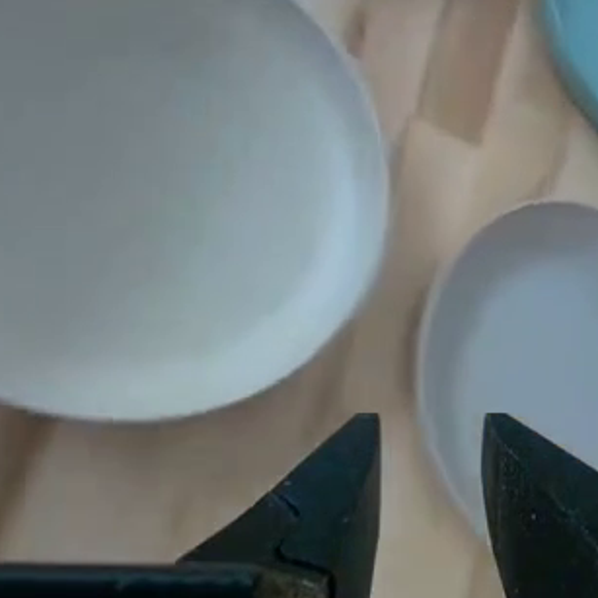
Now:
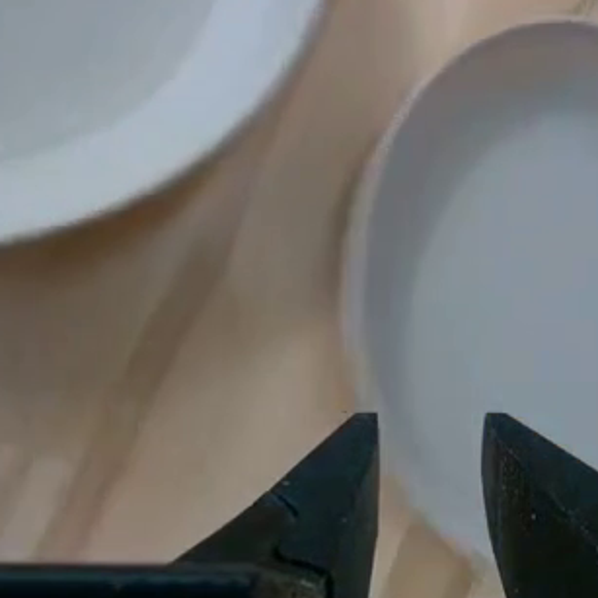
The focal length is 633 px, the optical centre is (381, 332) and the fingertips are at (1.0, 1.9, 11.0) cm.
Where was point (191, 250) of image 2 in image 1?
[316, 393]
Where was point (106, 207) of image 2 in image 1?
[268, 384]
